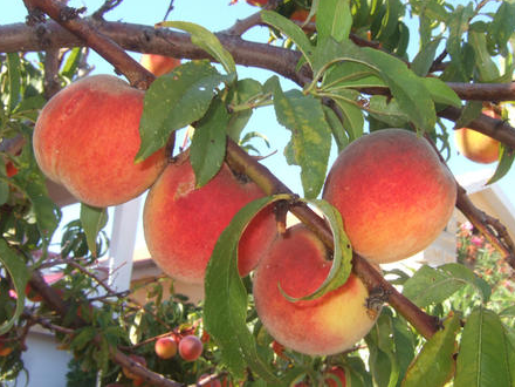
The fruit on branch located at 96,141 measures 7 cm across.
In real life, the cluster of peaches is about 23 cm long.
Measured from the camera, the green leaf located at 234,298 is 38 cm away.
